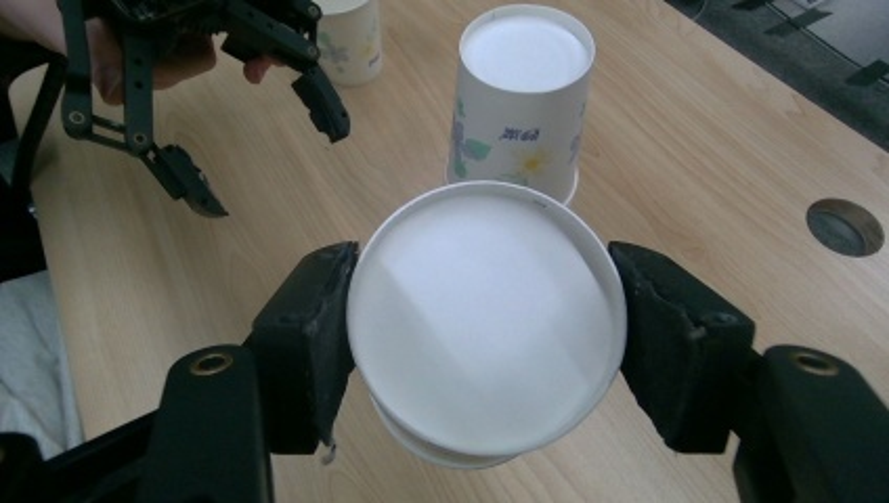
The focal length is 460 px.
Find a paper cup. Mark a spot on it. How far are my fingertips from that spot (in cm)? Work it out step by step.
Where the fingertips would meet: pixel (478, 286), depth ≈ 11.2 cm
Paper cup: pixel (485, 311), depth ≈ 8.7 cm
Ahead = object depth − fingertip depth = 8.7 − 11.2 = -2.5 cm
Right of the fingertips ≈ -0.1 cm
Down from the fingertips ≈ 0.3 cm
Total distance = √(ahead² + right² + down²) = √((-2.5)² + (-0.1)² + 0.3²) = 2.5 cm
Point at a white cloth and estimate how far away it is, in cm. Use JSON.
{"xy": [38, 405], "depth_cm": 30.0}
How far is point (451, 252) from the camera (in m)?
0.09
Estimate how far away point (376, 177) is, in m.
0.37
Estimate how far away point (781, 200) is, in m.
0.34
